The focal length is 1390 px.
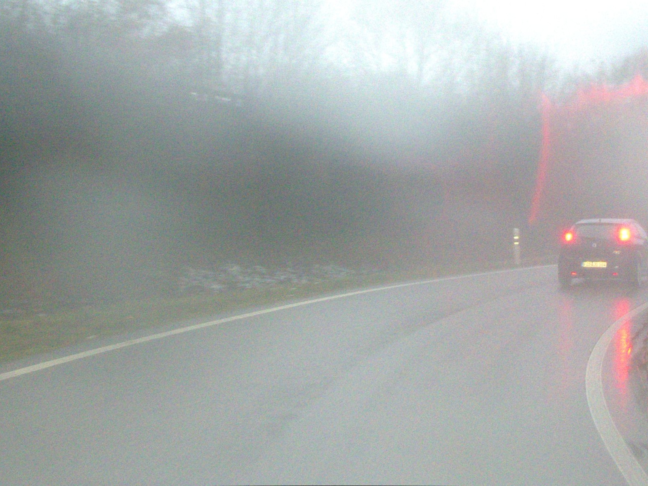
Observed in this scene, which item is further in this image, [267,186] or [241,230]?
[267,186]

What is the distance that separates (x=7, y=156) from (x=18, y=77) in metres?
1.68

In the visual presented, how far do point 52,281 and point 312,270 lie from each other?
11.7 metres

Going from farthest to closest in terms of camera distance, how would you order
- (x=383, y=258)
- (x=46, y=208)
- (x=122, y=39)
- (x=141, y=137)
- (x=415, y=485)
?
(x=383, y=258) → (x=141, y=137) → (x=122, y=39) → (x=46, y=208) → (x=415, y=485)

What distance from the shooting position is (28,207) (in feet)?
92.1

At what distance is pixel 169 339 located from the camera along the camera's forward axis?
16400 millimetres

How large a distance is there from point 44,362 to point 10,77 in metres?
15.9

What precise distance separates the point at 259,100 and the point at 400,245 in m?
9.50

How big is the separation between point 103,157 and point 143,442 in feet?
68.0

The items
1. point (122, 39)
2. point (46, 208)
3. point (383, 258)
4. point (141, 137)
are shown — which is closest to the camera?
point (46, 208)

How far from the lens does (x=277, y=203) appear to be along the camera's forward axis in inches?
1540

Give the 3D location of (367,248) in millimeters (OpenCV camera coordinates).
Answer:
(1353, 156, 43283)

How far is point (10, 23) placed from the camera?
101 feet

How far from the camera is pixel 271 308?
21417 mm

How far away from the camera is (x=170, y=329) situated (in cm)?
1715

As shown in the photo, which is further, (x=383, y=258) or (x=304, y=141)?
(x=383, y=258)

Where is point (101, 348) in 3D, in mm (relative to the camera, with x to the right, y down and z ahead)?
(-2326, 1090, 14495)

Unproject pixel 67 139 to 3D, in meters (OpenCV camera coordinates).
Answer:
(-5.20, -2.08, 28.08)

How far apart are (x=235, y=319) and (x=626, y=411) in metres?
8.01

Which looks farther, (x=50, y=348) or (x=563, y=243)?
(x=563, y=243)

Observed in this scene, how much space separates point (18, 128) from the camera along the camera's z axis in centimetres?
2767

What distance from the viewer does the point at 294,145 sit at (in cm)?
3920

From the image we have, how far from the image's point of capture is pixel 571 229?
92.2 feet
